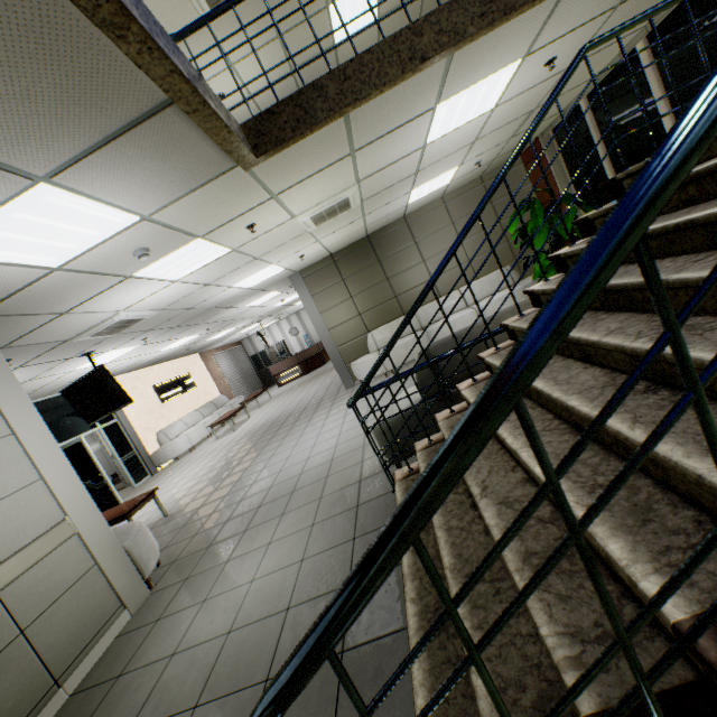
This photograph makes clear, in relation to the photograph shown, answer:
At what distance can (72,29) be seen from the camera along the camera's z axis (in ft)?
4.97

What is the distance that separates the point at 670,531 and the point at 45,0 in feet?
9.40

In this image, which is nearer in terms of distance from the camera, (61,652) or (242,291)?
(61,652)

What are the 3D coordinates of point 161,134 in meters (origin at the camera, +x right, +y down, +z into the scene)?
(-1.28, -1.46, 2.34)

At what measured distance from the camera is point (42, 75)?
163cm

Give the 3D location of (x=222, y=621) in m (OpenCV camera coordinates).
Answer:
(-1.07, 2.07, 2.83)

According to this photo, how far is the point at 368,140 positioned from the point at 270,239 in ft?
7.44

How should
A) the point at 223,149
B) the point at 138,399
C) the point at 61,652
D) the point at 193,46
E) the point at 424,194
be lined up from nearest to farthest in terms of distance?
the point at 223,149 < the point at 61,652 < the point at 193,46 < the point at 424,194 < the point at 138,399

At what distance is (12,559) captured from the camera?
113 inches

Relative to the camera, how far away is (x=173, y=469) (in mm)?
10375

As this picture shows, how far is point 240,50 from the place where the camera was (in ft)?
21.1

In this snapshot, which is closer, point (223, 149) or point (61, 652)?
point (223, 149)

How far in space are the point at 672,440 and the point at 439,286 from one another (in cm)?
817

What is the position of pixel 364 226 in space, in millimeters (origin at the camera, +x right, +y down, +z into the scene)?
(136, -2900, 7898)

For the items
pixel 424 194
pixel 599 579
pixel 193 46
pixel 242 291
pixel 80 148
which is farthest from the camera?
pixel 242 291

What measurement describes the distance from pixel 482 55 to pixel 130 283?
4607 mm

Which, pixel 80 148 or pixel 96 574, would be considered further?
pixel 96 574

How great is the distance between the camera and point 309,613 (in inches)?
97.0

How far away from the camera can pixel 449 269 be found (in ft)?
29.2

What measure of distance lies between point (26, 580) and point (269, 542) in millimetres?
1949

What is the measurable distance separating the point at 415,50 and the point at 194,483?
26.2 feet

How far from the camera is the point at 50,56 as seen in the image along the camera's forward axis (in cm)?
158

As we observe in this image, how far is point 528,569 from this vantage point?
1377 mm
